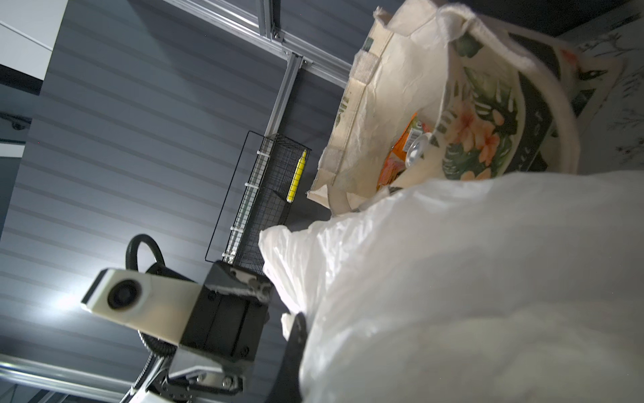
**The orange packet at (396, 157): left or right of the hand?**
It's right for the orange packet at (396, 157).

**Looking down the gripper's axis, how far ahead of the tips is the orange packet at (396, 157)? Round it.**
It's 30 centimetres.

